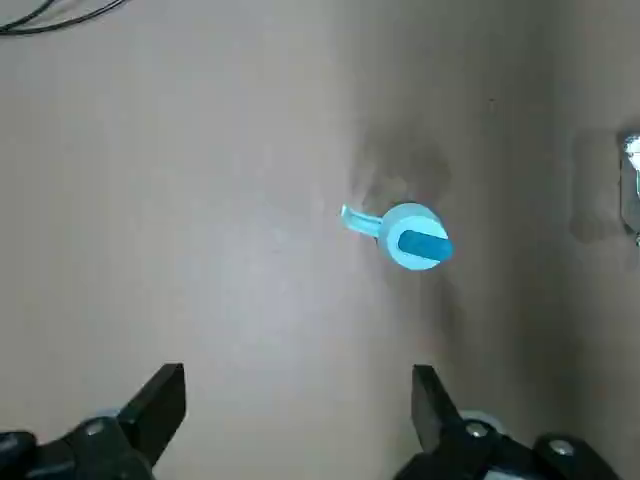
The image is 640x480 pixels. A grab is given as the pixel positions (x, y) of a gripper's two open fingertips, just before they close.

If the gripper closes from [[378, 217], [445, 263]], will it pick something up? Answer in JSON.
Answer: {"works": true}

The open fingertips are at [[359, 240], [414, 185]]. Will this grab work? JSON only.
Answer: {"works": false, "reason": "slips"}

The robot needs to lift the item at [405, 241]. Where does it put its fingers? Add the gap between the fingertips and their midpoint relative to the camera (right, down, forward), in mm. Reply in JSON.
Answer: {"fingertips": [[387, 266], [441, 209]], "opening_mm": 78, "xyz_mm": [93, -7, 392]}

